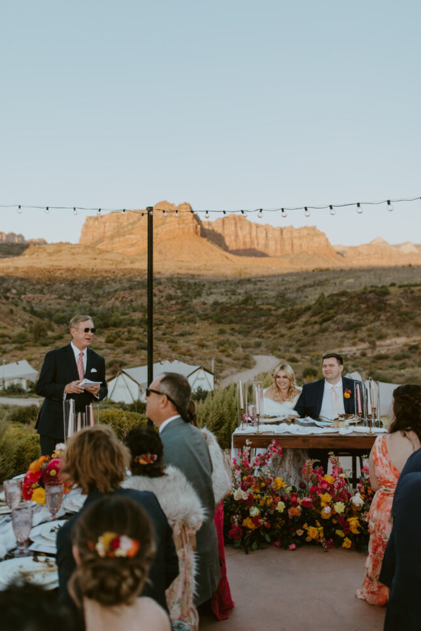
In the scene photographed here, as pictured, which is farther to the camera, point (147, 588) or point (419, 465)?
point (419, 465)

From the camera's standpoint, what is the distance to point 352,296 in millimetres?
37677

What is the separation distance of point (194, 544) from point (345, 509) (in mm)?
2090

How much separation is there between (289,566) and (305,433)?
2.96 feet

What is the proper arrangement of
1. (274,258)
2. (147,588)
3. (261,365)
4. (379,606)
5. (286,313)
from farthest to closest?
(274,258)
(286,313)
(261,365)
(379,606)
(147,588)

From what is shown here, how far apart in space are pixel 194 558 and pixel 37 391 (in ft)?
6.51

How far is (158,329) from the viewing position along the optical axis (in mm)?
35983

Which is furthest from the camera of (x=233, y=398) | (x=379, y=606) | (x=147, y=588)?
(x=233, y=398)

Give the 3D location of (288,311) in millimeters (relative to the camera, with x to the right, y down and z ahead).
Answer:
(5158, -258, 37749)

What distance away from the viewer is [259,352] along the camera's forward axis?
34178 millimetres

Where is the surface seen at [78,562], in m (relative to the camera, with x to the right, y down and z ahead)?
(-0.28, 0.53, 1.21)

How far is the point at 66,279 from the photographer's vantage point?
40.3 metres

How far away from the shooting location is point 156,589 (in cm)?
172

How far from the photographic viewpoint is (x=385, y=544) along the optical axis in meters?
3.10

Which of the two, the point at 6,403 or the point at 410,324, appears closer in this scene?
the point at 6,403

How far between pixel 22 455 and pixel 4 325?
29122 mm

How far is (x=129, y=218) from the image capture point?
67.9 m

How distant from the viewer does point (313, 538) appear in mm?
3968

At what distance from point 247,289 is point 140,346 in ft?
37.7

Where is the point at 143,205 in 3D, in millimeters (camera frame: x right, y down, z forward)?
(-4986, -8229, 42427)

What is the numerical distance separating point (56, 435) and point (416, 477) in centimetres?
252

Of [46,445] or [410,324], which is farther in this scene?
[410,324]

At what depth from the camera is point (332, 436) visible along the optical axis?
4022 millimetres
